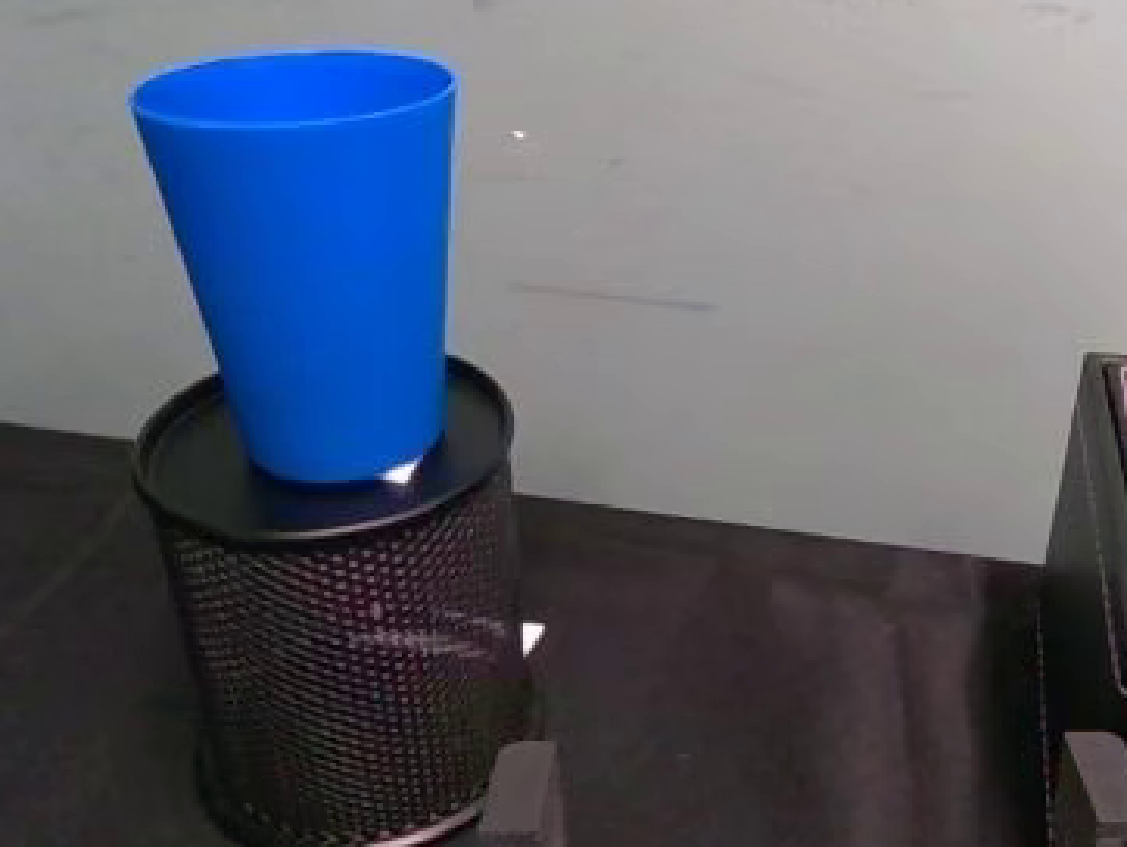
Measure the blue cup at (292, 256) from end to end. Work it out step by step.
Physical span ≈ 9.4 cm
Opposite edges: (292, 51), (292, 477)
Span in pixels = 477 − 51 = 426 px
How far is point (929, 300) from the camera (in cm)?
65.4
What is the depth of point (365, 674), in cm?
26.6
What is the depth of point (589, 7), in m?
0.620
